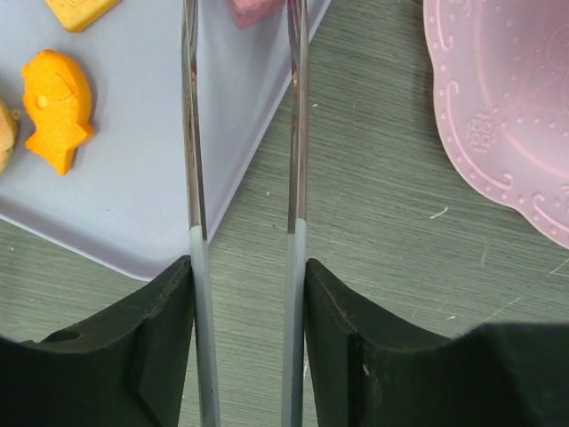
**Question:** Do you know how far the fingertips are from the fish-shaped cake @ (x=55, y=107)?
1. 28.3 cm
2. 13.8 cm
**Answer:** 2. 13.8 cm

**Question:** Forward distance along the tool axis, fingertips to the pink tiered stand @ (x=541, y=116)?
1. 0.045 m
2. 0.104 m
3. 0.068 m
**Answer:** 2. 0.104 m

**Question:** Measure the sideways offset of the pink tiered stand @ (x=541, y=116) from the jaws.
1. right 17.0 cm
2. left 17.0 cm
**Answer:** 1. right 17.0 cm

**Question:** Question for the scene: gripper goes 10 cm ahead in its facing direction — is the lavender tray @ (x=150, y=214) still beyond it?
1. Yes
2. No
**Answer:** 2. No

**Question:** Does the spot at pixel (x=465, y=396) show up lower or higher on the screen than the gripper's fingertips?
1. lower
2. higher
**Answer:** 1. lower

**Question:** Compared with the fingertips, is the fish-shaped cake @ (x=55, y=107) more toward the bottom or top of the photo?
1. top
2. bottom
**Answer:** 1. top

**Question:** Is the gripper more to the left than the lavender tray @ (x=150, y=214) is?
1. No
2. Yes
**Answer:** 1. No

